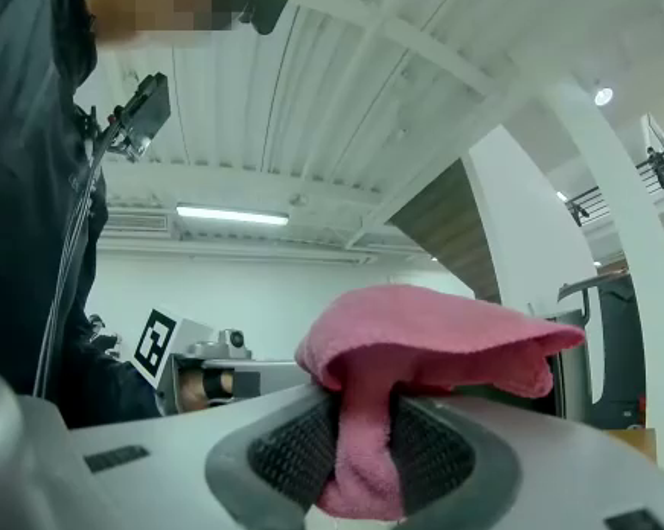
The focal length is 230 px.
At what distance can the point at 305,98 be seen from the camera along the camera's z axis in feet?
5.07

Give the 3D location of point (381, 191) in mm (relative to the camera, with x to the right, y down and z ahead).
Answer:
(599, -922, 2749)

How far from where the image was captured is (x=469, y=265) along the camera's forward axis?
296.4cm

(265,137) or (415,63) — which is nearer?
(415,63)

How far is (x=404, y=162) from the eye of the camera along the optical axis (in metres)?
2.20

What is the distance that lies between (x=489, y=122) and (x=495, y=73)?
379 mm

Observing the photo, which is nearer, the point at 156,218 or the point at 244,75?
the point at 244,75

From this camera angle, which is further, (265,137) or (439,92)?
(265,137)

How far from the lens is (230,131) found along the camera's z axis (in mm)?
1775

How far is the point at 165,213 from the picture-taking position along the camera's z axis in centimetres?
251.3

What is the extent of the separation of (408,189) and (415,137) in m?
0.54

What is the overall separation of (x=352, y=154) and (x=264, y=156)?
84.9 centimetres

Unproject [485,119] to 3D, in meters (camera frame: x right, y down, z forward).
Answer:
(1.132, -1.131, 1.367)

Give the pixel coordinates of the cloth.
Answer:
(411,358)

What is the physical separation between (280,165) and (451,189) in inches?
72.72

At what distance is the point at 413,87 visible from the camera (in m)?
1.43

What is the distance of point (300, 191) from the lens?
2.40 metres

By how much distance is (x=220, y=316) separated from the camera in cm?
311.5
